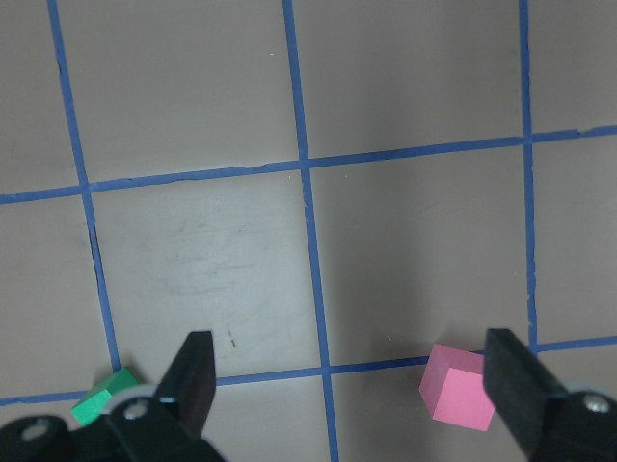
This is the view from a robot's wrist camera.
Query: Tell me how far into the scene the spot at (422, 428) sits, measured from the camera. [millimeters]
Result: 527 mm
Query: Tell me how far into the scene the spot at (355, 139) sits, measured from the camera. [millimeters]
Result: 475 mm
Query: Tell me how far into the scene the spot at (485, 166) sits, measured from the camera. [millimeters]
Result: 481 mm
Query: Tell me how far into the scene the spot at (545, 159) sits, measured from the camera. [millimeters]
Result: 481 mm
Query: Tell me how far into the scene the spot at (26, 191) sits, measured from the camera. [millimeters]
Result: 480 mm
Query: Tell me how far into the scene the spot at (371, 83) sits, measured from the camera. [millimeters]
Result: 467 mm
